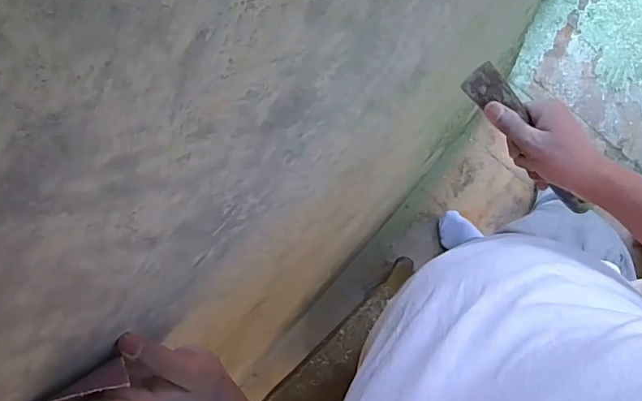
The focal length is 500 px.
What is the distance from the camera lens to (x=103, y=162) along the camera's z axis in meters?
0.15

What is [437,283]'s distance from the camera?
40.4 cm

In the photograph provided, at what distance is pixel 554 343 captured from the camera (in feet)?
0.91

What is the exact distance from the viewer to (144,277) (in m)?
0.26

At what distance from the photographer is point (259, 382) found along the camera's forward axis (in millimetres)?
1658

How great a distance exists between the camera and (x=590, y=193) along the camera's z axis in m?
0.40

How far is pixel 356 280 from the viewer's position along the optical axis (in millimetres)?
1537

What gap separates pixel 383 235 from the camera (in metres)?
1.45

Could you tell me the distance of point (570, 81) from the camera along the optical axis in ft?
4.24
